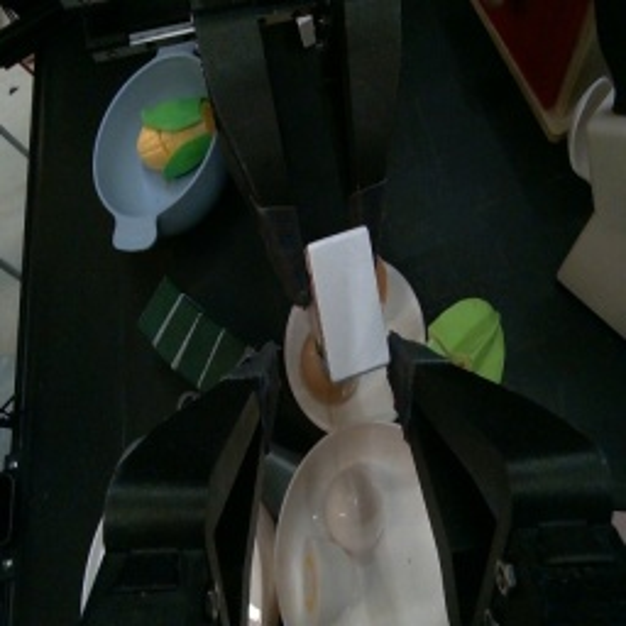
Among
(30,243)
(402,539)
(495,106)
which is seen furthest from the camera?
(30,243)

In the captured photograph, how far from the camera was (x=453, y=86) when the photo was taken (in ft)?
1.156

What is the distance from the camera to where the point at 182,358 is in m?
0.302

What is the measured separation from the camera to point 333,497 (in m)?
0.263

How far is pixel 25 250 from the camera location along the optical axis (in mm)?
434

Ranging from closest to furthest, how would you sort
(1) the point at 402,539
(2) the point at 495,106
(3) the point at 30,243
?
(1) the point at 402,539
(2) the point at 495,106
(3) the point at 30,243

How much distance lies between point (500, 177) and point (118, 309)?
36.8 cm

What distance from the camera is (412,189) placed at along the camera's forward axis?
1.094ft

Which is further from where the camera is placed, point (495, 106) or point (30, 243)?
point (30, 243)

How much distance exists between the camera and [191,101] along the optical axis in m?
0.374

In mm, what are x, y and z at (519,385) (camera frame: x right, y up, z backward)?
(144, -37, -266)

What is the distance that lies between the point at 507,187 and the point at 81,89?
0.539 meters

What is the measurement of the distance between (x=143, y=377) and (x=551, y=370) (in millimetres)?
336

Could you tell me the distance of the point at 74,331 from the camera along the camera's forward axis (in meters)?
0.395

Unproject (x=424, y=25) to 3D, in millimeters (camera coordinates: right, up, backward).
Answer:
(113, 218, -384)

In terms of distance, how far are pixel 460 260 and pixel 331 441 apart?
14.7 cm

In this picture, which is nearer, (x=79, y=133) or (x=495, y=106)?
(x=495, y=106)

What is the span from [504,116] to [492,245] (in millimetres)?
96

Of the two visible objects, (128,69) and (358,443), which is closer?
(358,443)

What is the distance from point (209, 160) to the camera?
33.2 cm

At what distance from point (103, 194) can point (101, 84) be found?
0.742 ft

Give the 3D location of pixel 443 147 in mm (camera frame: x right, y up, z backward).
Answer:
(116, 110, -337)

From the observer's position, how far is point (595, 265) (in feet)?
0.781
